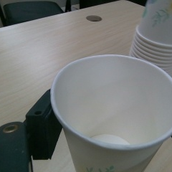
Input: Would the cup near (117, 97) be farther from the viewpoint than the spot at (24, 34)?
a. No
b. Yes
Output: a. No
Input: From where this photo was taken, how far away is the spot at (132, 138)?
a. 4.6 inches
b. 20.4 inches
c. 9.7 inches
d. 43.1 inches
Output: a. 4.6 inches
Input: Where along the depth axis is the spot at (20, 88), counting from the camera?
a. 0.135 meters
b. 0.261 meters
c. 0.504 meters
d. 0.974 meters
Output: b. 0.261 meters
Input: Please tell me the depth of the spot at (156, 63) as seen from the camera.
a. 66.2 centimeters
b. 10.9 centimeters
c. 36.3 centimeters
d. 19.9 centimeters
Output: d. 19.9 centimeters
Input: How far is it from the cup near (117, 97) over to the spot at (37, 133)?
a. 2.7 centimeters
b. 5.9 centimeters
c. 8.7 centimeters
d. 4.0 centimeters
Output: b. 5.9 centimeters
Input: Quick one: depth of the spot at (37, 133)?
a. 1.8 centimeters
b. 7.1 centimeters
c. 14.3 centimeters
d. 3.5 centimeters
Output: b. 7.1 centimeters
